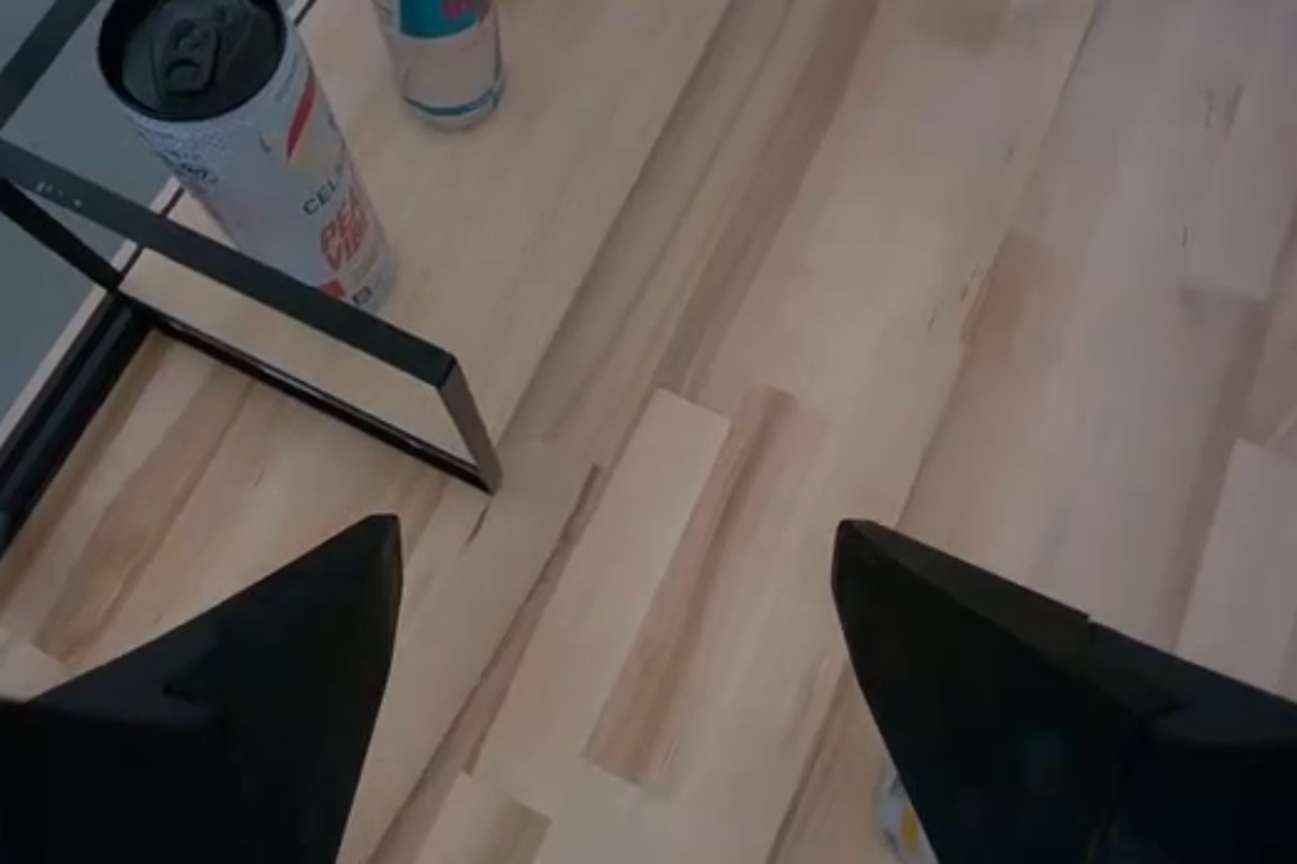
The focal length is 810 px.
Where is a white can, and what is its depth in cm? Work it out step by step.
Position in the image: (250, 130)
Opposite edges: (181, 181), (330, 107)
Size in the image = √((330 - 181)² + (181 - 107)²) = 166 px
Real size ≈ 5.2 cm
Depth = focal length × real size / size in the image = 810 × 5.2 / 166 = 25.4 cm
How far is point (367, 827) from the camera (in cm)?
35.9
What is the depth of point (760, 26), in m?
0.470
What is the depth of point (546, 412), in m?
0.409
